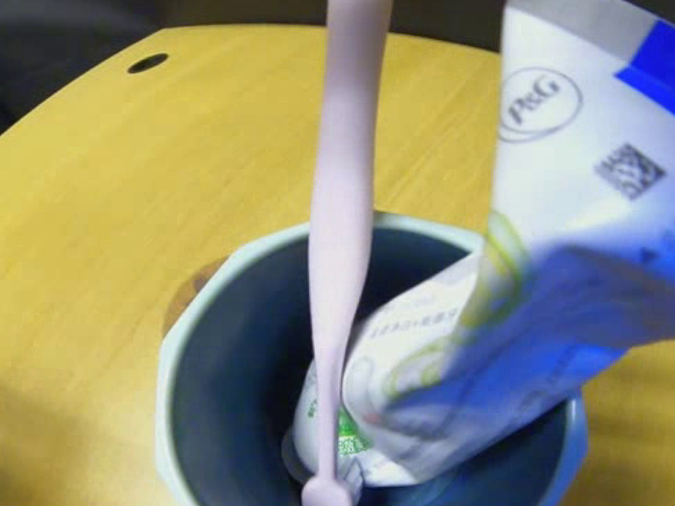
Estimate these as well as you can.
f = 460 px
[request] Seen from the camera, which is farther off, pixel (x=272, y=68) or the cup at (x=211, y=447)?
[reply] pixel (x=272, y=68)
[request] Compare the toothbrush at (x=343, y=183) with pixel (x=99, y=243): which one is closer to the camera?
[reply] the toothbrush at (x=343, y=183)
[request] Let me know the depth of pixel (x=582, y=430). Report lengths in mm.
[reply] about 61 millimetres
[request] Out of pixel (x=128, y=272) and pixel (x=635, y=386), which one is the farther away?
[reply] pixel (x=128, y=272)
